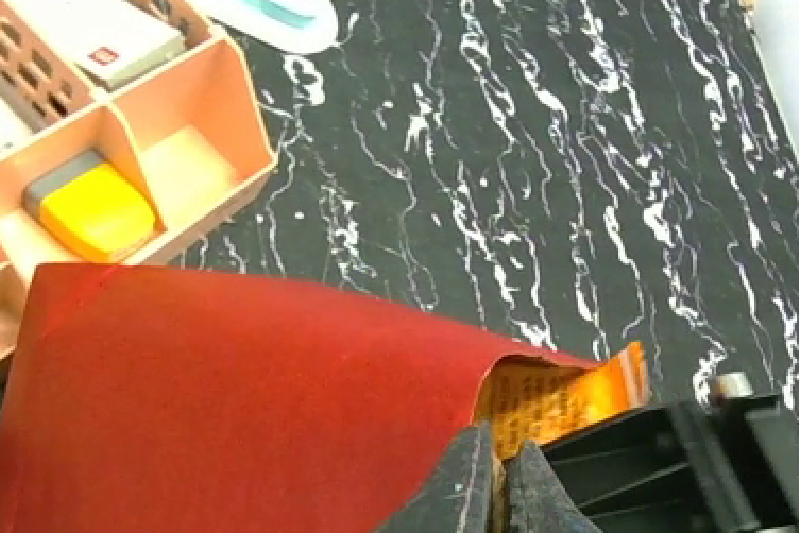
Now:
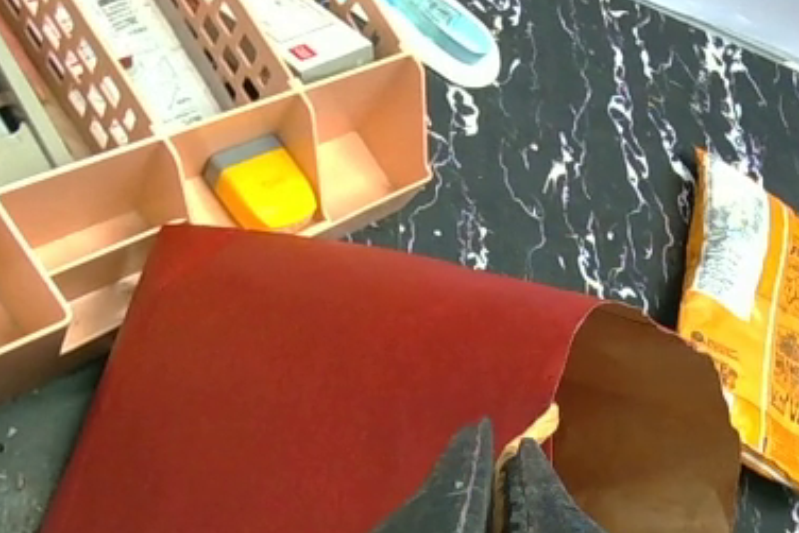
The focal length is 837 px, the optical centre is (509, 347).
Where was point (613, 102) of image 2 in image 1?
[465, 41]
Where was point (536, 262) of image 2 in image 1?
[410, 224]
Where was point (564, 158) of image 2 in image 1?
[422, 110]
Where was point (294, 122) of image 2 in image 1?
[109, 134]
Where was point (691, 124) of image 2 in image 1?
[552, 48]
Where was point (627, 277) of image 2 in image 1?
[508, 221]
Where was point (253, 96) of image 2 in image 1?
[62, 112]
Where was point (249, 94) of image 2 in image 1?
[57, 110]
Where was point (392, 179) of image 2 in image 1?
[238, 169]
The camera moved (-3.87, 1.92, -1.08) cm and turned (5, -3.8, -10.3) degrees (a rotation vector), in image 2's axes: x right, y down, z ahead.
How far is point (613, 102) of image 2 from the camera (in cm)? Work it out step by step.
Same point in image 1: (465, 41)
Lens distortion: small
With the camera's turn undone = (465, 41) rotated by (-5, 3.8, 10.3) degrees = (568, 123)
Parallax in x = 568 - 613 = -45 px
Pixels from centre = 568 - 509 = 59 px
Depth = (focal length × move right - pixels from centre × move ahead) / parallax = (837 × (-3.87) - 59 × (-1.08)) / (-45) = (-3239.19 - (-63.72)) / (-45) = -3175.47 / (-45) = 70.6 cm
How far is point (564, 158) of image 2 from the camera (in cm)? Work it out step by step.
Same point in image 1: (422, 110)
Lens distortion: small
With the camera's turn undone = (422, 110) rotated by (-5, 3.8, 10.3) degrees = (515, 181)
Parallax in x = 515 - 564 = -49 px
Pixels from centre = 515 - 509 = 6 px
Depth = (focal length × move right - pixels from centre × move ahead) / parallax = (837 × (-3.87) - 6 × (-1.08)) / (-49) = (-3239.19 - (-6.48)) / (-49) = -3232.71 / (-49) = 66.0 cm
